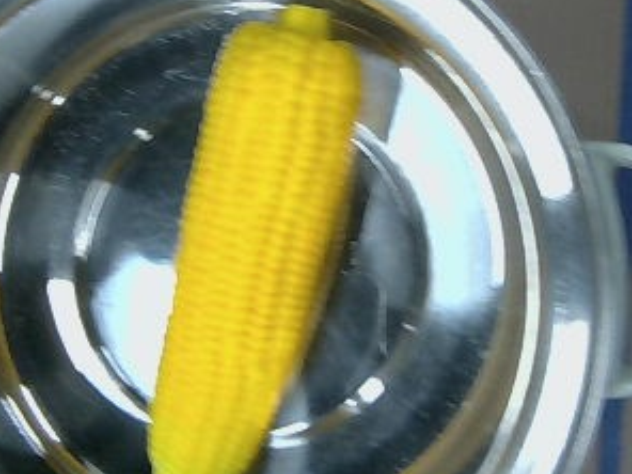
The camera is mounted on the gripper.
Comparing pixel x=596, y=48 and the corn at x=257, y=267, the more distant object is pixel x=596, y=48.
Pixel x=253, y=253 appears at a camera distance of 31 cm.
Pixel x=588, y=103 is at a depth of 39 cm.
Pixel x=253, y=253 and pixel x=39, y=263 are 10 cm apart.
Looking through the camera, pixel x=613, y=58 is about 38 cm away.
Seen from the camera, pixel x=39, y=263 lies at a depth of 37 cm.
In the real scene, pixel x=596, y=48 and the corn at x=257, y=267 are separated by 17 cm, point to point.
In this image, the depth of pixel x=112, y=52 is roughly 33 cm.
